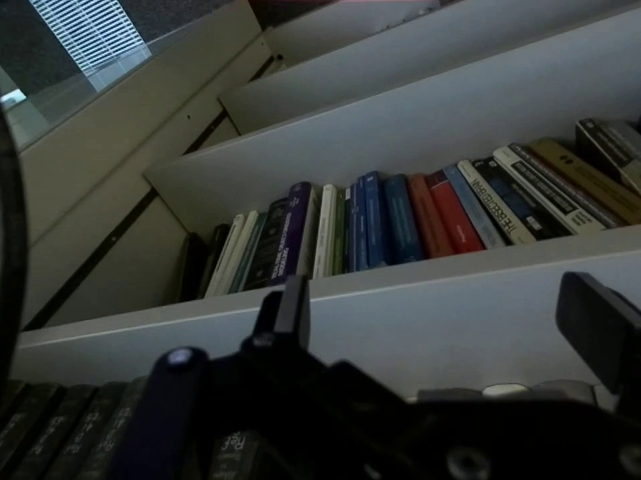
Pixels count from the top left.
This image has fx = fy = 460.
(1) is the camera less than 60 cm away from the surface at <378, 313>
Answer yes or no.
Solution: yes
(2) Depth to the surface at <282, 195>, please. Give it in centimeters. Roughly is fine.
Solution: The depth is 80 cm.
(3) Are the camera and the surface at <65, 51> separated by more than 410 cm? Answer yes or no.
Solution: no
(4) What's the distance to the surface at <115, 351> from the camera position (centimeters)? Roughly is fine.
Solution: Looks like 47 cm.
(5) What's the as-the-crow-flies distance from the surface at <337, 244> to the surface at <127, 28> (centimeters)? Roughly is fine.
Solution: roughly 141 cm
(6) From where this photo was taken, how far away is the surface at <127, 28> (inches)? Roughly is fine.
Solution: The depth is 64 in.
